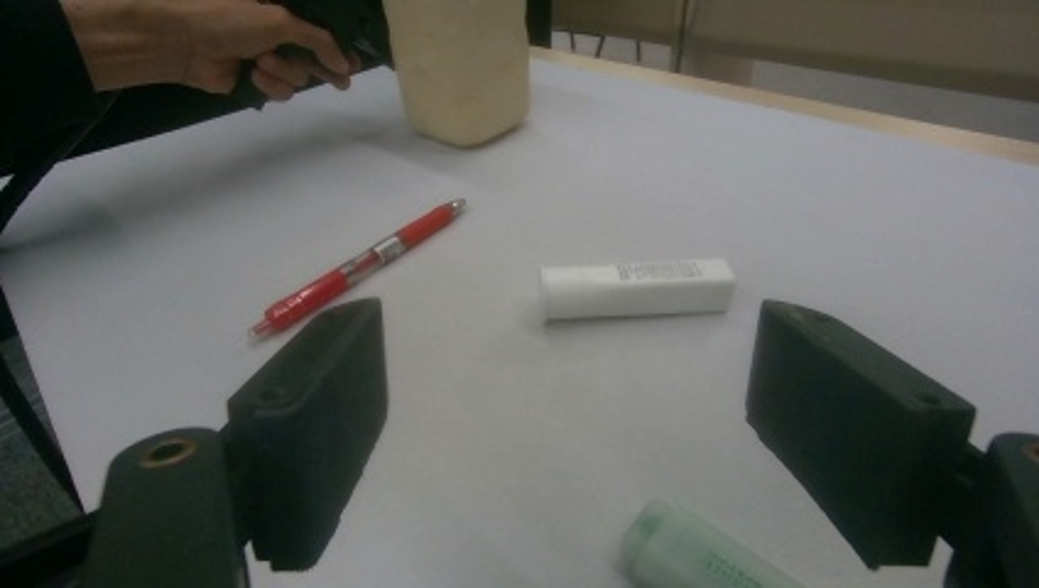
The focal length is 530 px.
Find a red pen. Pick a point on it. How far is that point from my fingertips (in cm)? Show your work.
Where the fingertips would meet: at (560, 325), depth ≈ 11.2 cm
Red pen: at (358, 265), depth ≈ 28.7 cm
Ahead = object depth - fingertip depth = 28.7 - 11.2 = 17.5 cm
Right of the fingertips ≈ -9.5 cm
Down from the fingertips ≈ -2.2 cm
Straight-line distance = √(ahead² + right² + down²) = √(17.5² + (-9.5)² + (-2.2)²) = 20.0 cm
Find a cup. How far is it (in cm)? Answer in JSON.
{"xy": [459, 67], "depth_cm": 37.3}
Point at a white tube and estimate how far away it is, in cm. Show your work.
Location: (638, 287)
Edge pixels: (543, 295), (734, 284)
Span in pixels = √((734 - 543)² + (295 - 284)²) = 191 px
True span ≈ 8.8 cm
Depth = focal length · true span / span in pixels = 530 · 8.8 / 191 = 24.4 cm
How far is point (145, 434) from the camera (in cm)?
21.6
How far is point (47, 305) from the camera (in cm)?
28.9
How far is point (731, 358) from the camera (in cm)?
23.1
